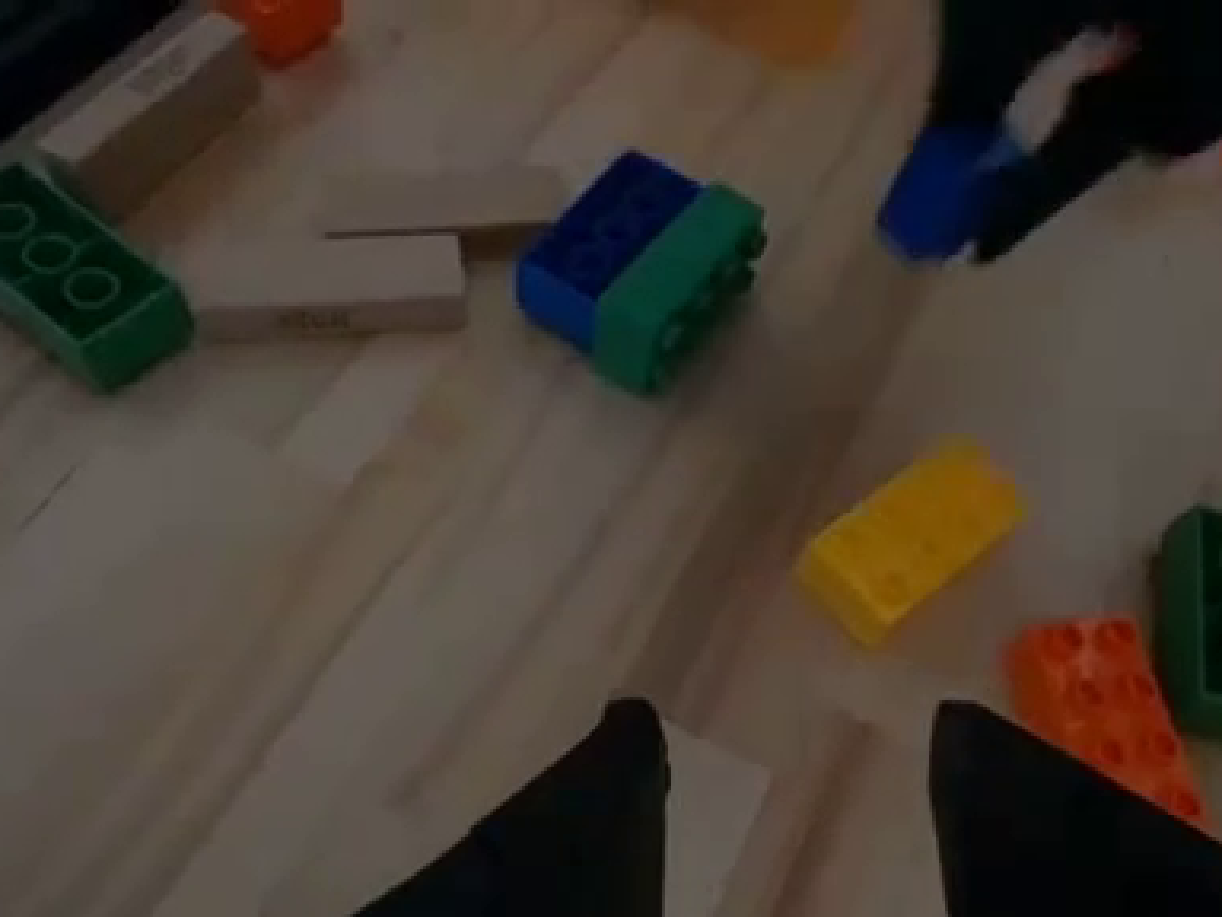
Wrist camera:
Scanning the image right to left, which of the blue block at (641, 192) or the narrow wooden block at (287, 288) would the arm reach last?
The narrow wooden block.

Once the image is turned upside down by a half-turn rotation, is the green block at (49, 265) on the left or right of the blue block at (641, 192)?
Right.

If a cloth were dragged sideways across the view toward the left, which would be the final one it met, the green block at (49, 265) or the narrow wooden block at (287, 288)?
The green block.

